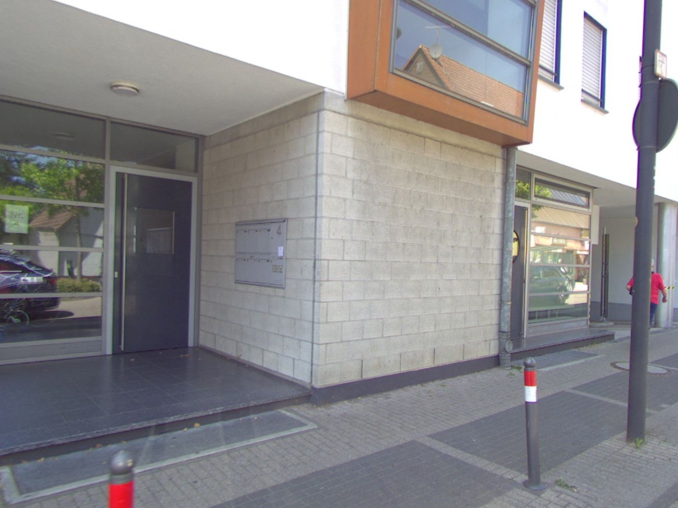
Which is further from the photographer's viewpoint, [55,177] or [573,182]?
[55,177]

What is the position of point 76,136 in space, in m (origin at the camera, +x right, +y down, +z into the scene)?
(-3.81, -1.64, 7.08)

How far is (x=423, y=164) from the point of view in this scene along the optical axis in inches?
226

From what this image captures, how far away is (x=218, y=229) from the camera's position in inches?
252

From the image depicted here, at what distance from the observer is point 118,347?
6064 millimetres

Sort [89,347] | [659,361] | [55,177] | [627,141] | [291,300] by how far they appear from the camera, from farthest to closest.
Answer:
[55,177], [627,141], [659,361], [89,347], [291,300]

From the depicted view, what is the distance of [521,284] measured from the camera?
27.6ft

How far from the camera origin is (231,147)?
247 inches

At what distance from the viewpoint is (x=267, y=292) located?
5.53m

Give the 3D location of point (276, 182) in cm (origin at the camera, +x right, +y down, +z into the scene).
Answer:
(-70, -76, 542)

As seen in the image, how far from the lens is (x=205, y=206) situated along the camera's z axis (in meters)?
6.74

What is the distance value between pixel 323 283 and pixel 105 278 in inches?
117

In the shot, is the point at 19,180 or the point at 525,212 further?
the point at 19,180

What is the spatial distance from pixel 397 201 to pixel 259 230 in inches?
62.6

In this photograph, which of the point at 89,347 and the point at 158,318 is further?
the point at 158,318

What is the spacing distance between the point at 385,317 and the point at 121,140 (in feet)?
15.7

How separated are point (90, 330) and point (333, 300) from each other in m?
3.15

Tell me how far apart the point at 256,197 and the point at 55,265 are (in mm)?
8515

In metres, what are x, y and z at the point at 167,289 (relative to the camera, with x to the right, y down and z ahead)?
(-2.28, 0.46, 6.46)

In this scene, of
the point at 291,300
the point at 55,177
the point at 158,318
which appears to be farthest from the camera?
the point at 55,177

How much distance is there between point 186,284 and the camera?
6.64 m

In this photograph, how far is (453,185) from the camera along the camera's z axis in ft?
20.0

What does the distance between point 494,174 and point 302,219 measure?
3.01 m
